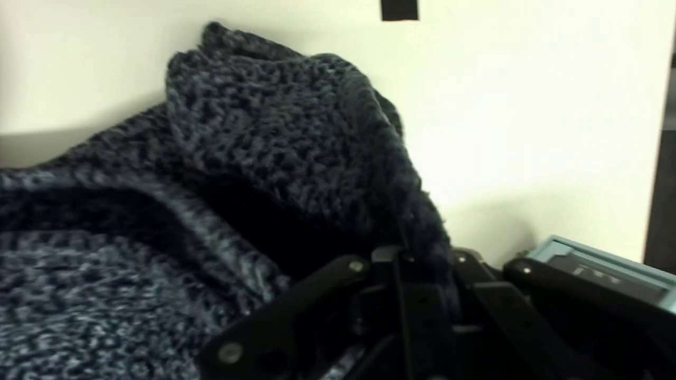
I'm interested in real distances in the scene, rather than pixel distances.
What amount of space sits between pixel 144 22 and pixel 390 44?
246mm

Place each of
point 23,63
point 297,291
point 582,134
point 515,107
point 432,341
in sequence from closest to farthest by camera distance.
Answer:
point 432,341
point 297,291
point 23,63
point 515,107
point 582,134

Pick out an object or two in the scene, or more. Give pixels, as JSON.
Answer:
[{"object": "cloth", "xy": [284, 121]}]

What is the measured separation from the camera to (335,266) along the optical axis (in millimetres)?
118

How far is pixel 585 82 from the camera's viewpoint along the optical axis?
1.885 feet

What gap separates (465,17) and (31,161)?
18.53 inches

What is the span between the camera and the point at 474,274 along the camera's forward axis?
11.6cm

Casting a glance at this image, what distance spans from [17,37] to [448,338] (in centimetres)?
38.4

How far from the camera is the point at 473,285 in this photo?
0.348 feet

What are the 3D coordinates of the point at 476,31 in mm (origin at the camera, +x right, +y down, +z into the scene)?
(168, -197, 478)

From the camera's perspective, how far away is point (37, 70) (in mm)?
312

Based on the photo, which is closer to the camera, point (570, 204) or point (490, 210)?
point (490, 210)

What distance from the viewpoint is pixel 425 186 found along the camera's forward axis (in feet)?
1.619

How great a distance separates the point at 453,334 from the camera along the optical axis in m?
0.086

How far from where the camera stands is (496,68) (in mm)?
502

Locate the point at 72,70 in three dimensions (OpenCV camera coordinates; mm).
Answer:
(-222, -100, 322)

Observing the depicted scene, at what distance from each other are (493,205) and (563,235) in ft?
0.549

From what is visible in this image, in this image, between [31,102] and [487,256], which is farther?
[487,256]
